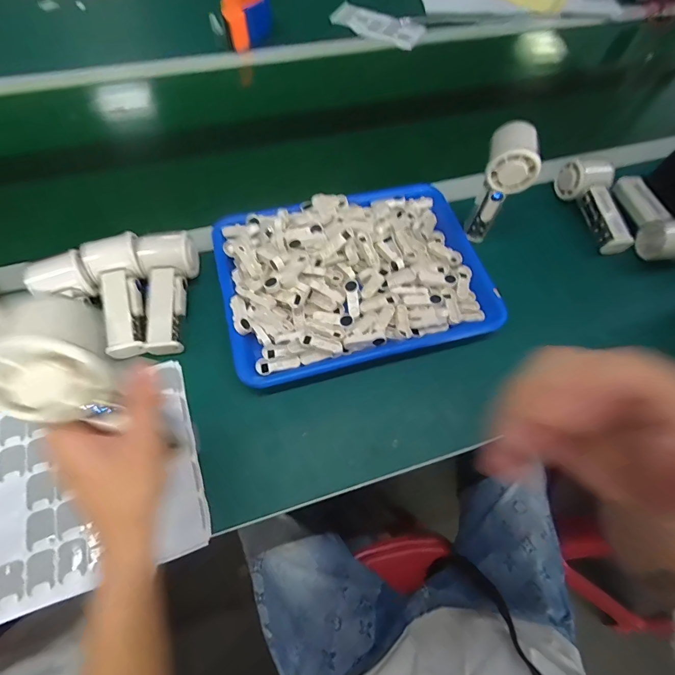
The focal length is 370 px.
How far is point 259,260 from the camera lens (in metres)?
0.459

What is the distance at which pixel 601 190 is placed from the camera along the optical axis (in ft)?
1.781

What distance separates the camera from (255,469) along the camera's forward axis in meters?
0.400

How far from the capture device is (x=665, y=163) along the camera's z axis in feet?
1.937

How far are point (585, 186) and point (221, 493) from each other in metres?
0.637

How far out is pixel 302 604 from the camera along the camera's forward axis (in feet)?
1.583

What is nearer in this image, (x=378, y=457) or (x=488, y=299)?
(x=378, y=457)

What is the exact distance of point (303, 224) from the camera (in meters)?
0.480

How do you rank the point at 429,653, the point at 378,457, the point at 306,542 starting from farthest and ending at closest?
1. the point at 306,542
2. the point at 429,653
3. the point at 378,457

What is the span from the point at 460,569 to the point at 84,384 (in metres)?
0.531

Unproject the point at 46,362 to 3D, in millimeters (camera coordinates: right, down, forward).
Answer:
(-158, 13, 203)

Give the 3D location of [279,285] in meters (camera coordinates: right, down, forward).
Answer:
(-0.070, -0.063, 0.450)

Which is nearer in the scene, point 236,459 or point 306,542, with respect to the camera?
point 236,459

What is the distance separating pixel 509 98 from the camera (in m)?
1.239

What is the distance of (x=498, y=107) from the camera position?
48.92 inches

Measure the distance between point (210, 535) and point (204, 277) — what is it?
0.305 meters

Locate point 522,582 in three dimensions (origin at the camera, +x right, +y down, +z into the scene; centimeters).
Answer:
(24.9, 33.1, 50.5)

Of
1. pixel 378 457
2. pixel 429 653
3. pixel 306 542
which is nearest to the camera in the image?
pixel 378 457

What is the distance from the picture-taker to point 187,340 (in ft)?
1.493

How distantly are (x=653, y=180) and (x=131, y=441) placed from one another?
2.735 ft

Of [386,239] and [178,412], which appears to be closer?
[178,412]

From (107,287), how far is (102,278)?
1.4 centimetres

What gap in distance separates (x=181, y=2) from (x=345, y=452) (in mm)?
1582
